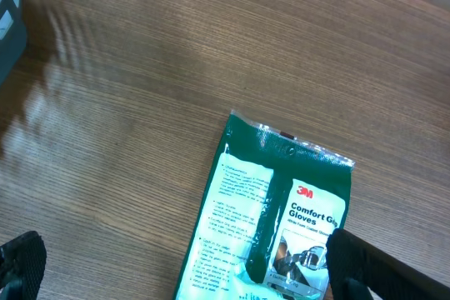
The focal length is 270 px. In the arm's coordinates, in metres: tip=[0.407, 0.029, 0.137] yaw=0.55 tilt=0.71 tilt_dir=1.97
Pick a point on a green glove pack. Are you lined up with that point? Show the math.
Green glove pack: pixel (275, 203)
Going straight down, the gripper lands at: (164, 228)
Offset right in the picture ≈ 0.097 m
Offset up in the picture ≈ 0.023 m
Picture right, in the arm's axes = (cos(yaw), sin(yaw)) = (cos(0.55), sin(0.55)) = (0.853, 0.523)
Picture up, in the arm's axes = (-sin(yaw), cos(yaw)) = (-0.523, 0.853)
Move = offset right × picture right + offset up × picture up = 0.097 × (0.853, 0.523) + 0.023 × (-0.523, 0.853) = (0.071, 0.070) m
Goal = tip + move = (0.407, 0.029) + (0.071, 0.070) = (0.478, 0.099) m
Length of the move = √(0.071² + 0.070²) = 0.100 m
Lined up (within 0.02 m)? 0.100 ≥ 0.02, so no
